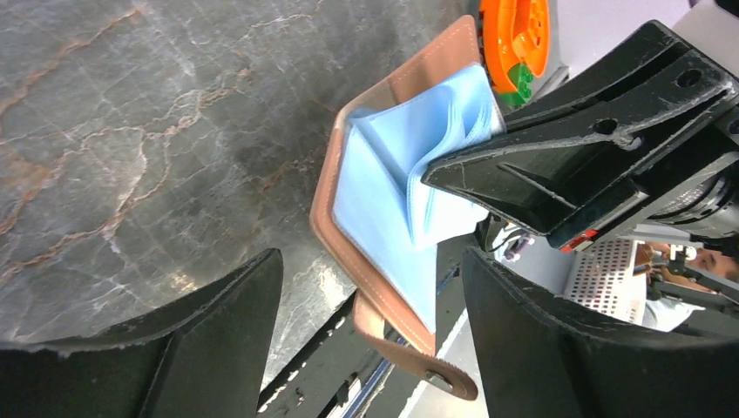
Q1. L/R offset to the brown cover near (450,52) from the tips? Tell me briefly.
A1. Estimate: 4.1 centimetres right.

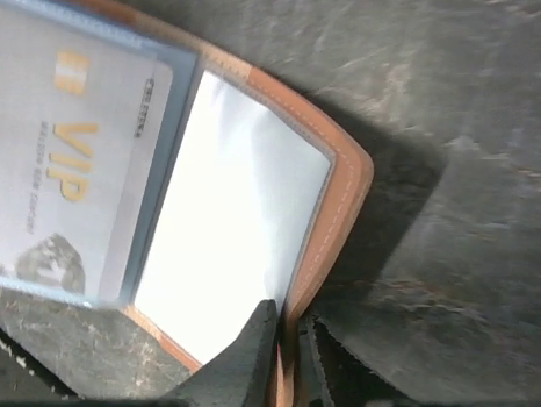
Q2. L/R offset to the card holder near (257,240) from the tips? Tell me briefly.
A2. Estimate: 0.9 centimetres left.

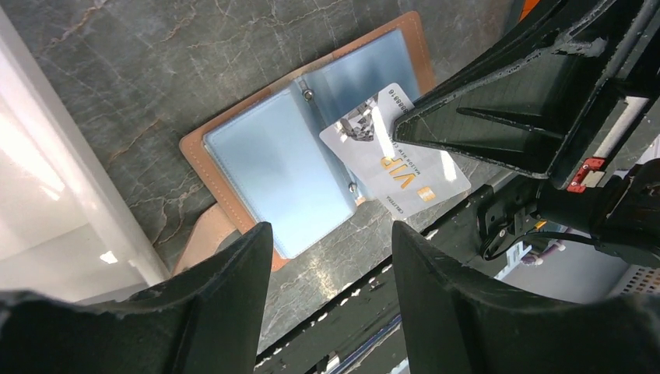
Q3. L/R offset to the card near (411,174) from the tips? Tell me briefly.
A3. Estimate: 4.8 centimetres right.

